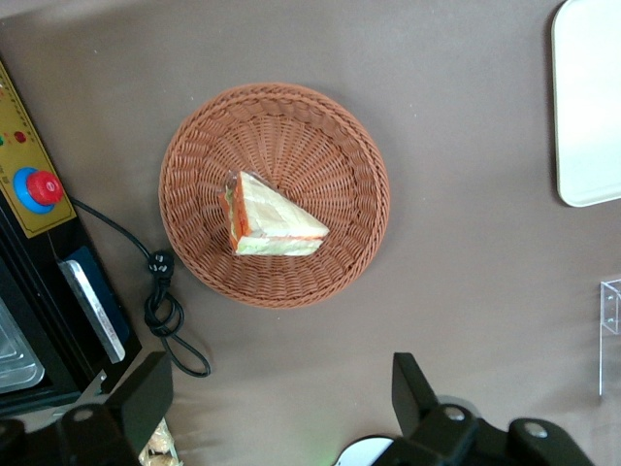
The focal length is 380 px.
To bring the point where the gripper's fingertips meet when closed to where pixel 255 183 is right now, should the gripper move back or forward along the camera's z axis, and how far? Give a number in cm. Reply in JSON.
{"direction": "forward", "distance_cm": 31.4}

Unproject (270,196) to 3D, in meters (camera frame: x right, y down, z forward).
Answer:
(-0.054, -0.052, 0.471)

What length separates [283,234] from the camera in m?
0.443

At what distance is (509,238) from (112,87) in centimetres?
58.6

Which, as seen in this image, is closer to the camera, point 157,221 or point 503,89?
point 503,89

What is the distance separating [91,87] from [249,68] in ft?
0.685

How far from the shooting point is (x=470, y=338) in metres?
0.603

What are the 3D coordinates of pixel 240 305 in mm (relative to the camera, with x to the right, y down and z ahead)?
(-114, 105, 589)

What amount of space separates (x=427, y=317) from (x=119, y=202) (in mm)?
493

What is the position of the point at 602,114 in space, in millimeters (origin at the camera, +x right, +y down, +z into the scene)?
(376, -161, 487)

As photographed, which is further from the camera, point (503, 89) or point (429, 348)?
point (429, 348)

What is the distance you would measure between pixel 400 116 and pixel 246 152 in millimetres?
207

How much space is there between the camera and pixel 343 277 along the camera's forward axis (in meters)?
0.514

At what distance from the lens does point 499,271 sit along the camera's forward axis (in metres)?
0.564

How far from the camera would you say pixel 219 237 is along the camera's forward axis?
53.9cm

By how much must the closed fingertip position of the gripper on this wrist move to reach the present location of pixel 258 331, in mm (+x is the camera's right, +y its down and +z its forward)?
(-76, 98, 442)

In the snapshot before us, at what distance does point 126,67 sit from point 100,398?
0.433 metres

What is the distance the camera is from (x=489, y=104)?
1.599 feet

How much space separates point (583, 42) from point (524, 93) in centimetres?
8.4

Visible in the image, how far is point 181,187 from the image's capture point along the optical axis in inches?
19.38

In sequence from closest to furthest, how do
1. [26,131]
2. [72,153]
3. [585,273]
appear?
1. [26,131]
2. [72,153]
3. [585,273]

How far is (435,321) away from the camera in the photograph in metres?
0.594

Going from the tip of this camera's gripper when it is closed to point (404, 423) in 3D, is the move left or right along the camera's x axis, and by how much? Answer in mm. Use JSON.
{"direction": "right", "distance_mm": 43}

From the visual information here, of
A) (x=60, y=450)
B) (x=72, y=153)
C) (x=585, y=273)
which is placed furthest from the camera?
(x=585, y=273)

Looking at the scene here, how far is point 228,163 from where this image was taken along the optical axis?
0.501 meters

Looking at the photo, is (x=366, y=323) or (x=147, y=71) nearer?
(x=147, y=71)

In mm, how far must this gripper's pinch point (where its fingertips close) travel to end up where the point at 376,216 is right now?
341
